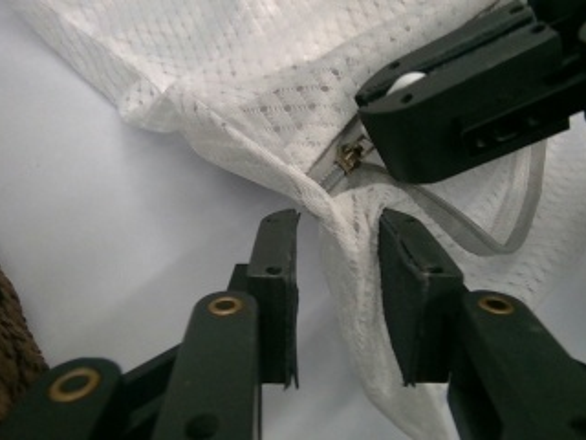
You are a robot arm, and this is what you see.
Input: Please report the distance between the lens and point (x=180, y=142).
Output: about 7.3 inches
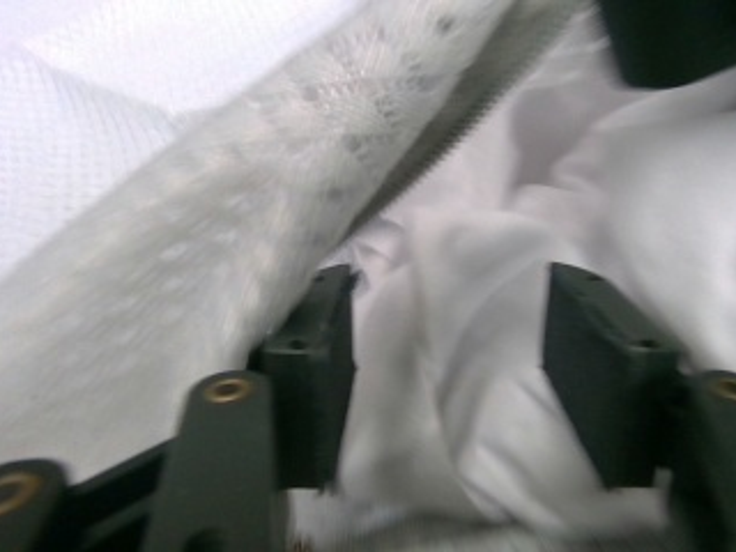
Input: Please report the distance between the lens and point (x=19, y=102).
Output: about 9.0 inches
